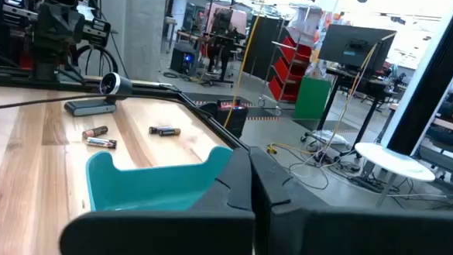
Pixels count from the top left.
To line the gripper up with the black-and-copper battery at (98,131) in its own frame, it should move 24.3 centimetres to the left and 13.9 centimetres down.
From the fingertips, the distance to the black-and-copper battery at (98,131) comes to 44.3 centimetres.
